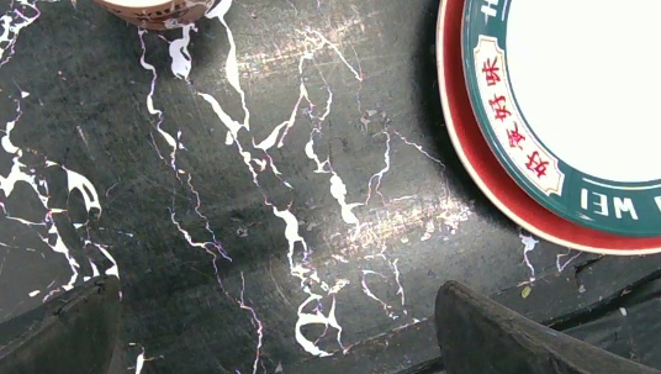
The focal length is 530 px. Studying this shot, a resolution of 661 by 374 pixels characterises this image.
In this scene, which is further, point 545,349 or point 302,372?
point 302,372

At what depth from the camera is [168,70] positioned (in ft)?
0.937

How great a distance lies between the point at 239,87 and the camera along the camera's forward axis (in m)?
0.292

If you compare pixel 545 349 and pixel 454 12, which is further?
pixel 454 12

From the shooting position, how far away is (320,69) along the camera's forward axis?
29.8cm

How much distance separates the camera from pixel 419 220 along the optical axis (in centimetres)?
31.2

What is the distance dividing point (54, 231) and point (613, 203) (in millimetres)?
298

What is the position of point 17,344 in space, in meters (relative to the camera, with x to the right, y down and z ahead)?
(-0.056, 0.028, 0.088)

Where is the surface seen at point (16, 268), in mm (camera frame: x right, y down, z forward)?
(-174, 45, 278)

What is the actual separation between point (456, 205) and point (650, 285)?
14.0cm

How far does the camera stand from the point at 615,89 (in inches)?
11.61

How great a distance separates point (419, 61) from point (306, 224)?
0.361 feet

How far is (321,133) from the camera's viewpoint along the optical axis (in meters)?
0.300

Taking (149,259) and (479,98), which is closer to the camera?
(479,98)

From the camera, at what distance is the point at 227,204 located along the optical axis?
29.4cm

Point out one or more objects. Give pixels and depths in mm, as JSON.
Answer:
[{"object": "red plate", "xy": [479, 162], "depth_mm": 285}]

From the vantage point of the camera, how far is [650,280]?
13.56 inches

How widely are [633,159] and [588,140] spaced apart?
0.027 m
